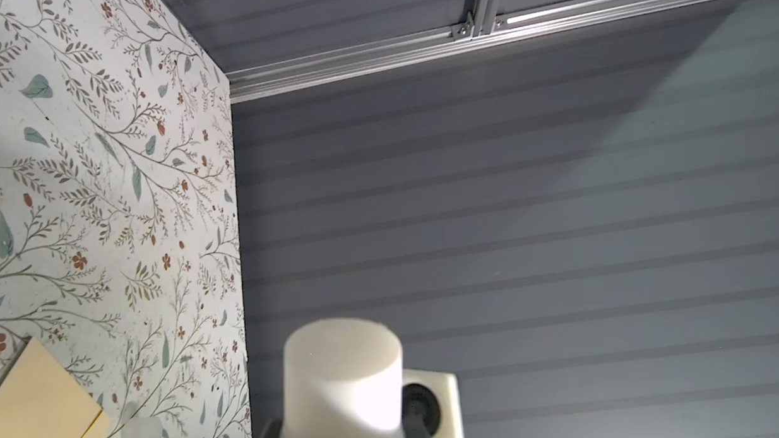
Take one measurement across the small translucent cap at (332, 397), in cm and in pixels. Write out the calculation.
Real span ≈ 2.1 cm
Endpoints: (284, 397), (400, 397)
Span in pixels = 400 - 284 = 116 px
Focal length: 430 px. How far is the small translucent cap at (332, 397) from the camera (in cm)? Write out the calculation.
Depth = focal length * real span / span in pixels = 430 * 2.1 / 116 = 7.8 cm
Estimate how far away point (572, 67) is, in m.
0.705
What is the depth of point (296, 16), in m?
0.662
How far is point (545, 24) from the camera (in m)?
0.710
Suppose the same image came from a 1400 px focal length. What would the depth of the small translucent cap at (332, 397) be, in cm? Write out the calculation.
Depth = focal length * real span / span in pixels = 1400 * 2.1 / 116 = 25.3 cm
